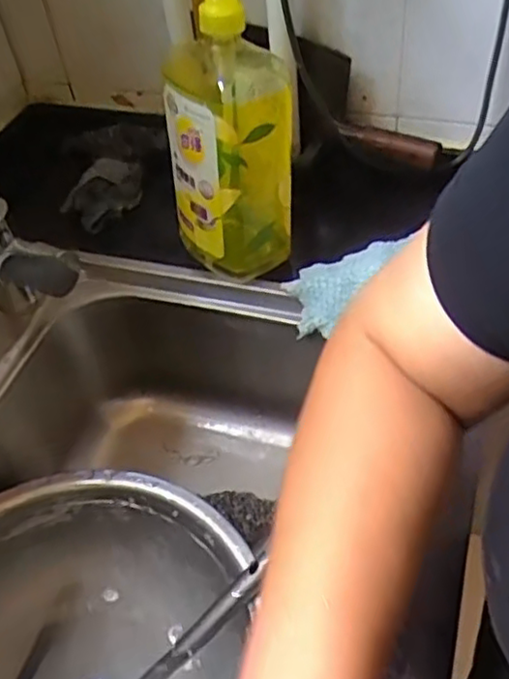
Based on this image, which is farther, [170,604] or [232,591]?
[170,604]

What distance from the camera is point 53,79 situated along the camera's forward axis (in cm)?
85.1

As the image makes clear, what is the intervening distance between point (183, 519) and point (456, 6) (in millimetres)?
524

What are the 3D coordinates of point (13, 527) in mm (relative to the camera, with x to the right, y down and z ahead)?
(-223, 174, 640)

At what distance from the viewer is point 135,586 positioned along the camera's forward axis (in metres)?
0.632

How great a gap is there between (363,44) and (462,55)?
9.5cm

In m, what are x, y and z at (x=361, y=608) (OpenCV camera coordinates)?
(0.045, 0.113, 0.286)

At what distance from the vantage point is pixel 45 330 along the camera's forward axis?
26.52 inches

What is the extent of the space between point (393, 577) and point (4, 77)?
2.458ft

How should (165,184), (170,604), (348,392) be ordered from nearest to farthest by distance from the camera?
1. (348,392)
2. (170,604)
3. (165,184)

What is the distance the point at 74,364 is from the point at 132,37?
17.65 inches

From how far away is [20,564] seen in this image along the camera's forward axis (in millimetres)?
638

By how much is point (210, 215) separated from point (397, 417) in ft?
1.128

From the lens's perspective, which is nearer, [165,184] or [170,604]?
[170,604]

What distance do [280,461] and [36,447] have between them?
0.253 metres

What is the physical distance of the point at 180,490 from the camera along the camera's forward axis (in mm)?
619

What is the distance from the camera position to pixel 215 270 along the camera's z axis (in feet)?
2.199

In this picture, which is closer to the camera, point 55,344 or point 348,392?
point 348,392

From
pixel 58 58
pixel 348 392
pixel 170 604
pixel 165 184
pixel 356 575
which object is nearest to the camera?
pixel 356 575

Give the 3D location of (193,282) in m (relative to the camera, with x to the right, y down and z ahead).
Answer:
(-0.061, -0.056, 0.678)

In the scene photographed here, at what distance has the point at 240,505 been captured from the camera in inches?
26.63

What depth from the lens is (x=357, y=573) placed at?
295 mm

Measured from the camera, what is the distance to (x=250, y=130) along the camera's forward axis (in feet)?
1.837
